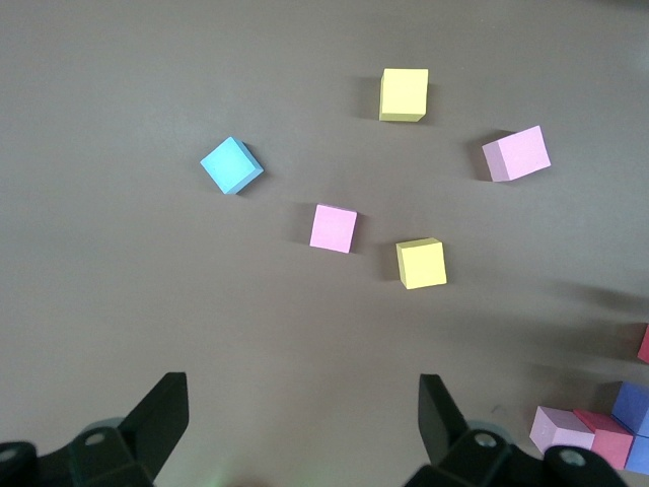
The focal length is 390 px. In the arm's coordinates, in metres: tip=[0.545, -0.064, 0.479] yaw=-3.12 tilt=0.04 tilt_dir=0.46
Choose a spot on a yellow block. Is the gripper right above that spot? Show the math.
Yellow block: pixel (422, 269)
Going straight down, the gripper lands at: (333, 254)
Offset right in the image: about 0.134 m
Offset up in the image: about -0.017 m
Image right, in the arm's axes = (cos(yaw), sin(yaw)) = (cos(-3.12), sin(-3.12)) = (-1.000, -0.022)
Image up, in the arm's axes = (-sin(yaw), cos(yaw)) = (0.022, -1.000)
Move = offset right * image right + offset up * image up = 0.134 * (-1.000, -0.022) + (-0.017) * (0.022, -1.000) = (-0.134, 0.014) m
New position = tip + move = (0.545, -0.064) + (-0.134, 0.014) = (0.411, -0.050) m
Length of the move = sqrt((-0.134)^2 + 0.014^2) = 0.135 m
Lined up (within 0.02 m)? 0.135 >= 0.02, so no
